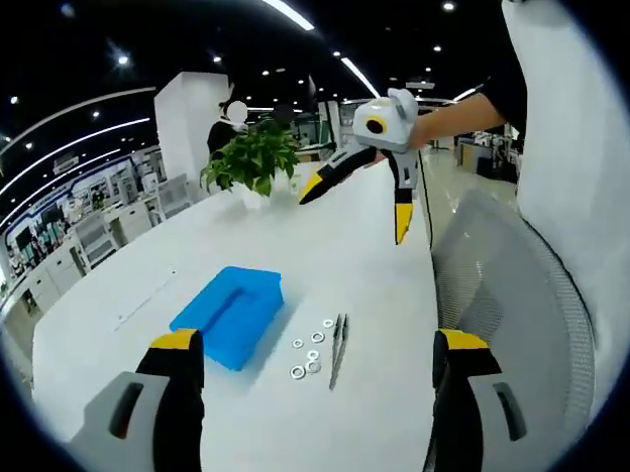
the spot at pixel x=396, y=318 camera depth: 282mm
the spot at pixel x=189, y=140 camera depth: 2497mm
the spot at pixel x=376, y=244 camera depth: 477mm
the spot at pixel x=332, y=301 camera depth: 337mm
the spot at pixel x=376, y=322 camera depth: 282mm
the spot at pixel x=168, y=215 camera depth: 2159mm
